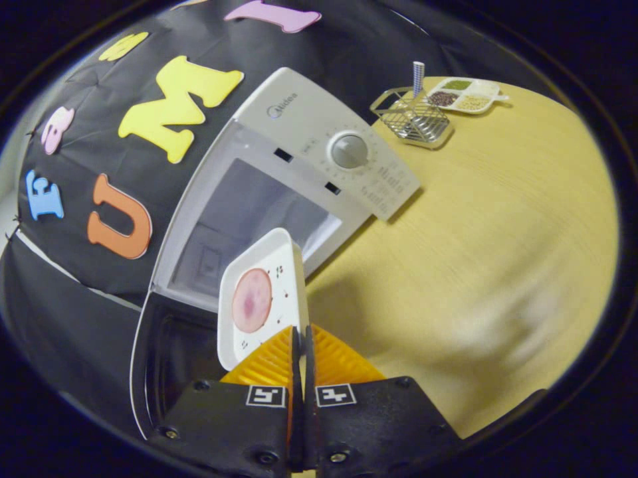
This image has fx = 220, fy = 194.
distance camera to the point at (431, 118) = 27.3 centimetres
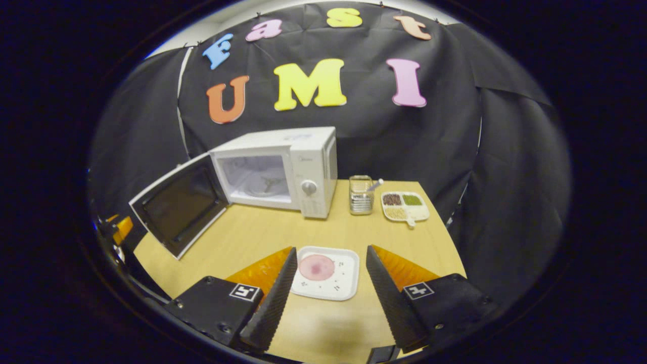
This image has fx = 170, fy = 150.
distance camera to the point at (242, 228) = 44.8 centimetres
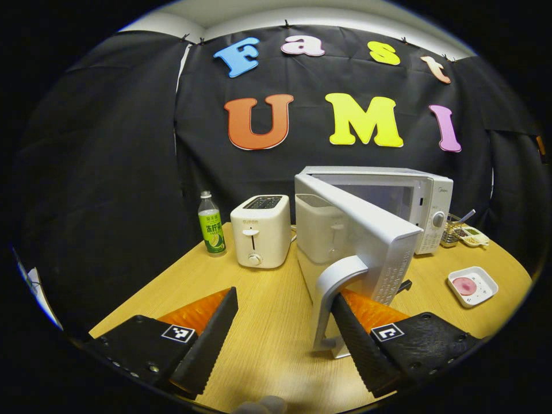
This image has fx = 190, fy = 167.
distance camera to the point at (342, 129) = 68.1 centimetres
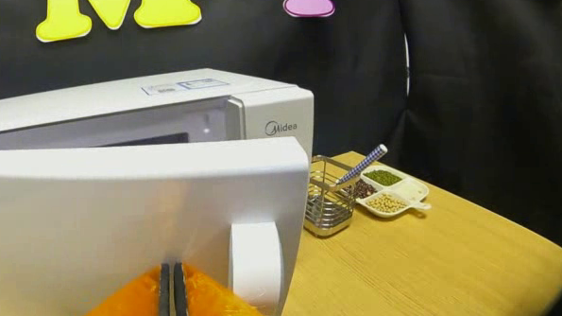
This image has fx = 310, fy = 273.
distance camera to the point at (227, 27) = 60.1 centimetres
